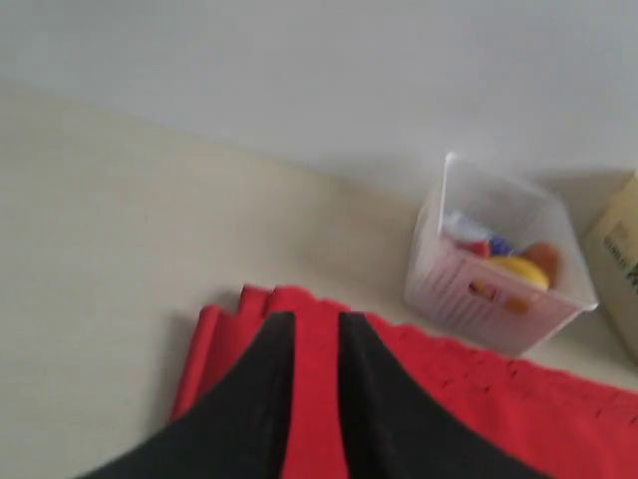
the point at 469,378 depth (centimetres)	41
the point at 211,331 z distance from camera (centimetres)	35
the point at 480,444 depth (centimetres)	7
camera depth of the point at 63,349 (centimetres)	32
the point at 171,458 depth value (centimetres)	6
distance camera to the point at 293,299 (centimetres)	40
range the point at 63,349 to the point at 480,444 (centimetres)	32
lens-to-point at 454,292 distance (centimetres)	45
